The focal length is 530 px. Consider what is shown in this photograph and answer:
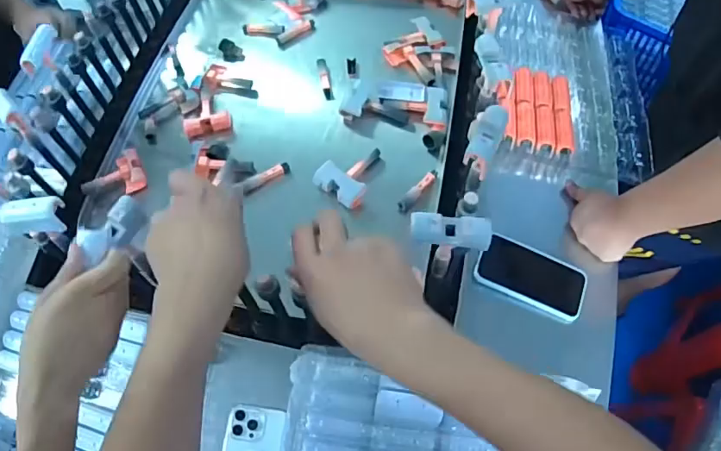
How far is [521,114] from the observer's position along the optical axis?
81.8 cm

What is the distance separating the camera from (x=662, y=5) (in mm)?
1186

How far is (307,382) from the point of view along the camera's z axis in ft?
1.99

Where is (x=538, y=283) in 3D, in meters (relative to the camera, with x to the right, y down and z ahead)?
(0.435, 0.129, 1.246)

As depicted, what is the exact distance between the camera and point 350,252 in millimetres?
401

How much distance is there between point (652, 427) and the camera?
118.8 cm

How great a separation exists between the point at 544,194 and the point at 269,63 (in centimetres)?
51.7

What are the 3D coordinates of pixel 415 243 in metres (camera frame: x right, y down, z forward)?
(0.048, 0.016, 0.467)

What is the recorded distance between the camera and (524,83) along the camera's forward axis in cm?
84.5

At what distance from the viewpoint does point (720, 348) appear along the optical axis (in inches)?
43.14

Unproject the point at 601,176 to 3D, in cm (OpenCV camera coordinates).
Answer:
(39.0, -9.4, 80.2)

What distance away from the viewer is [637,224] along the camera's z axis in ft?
2.12

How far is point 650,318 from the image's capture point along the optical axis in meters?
1.59
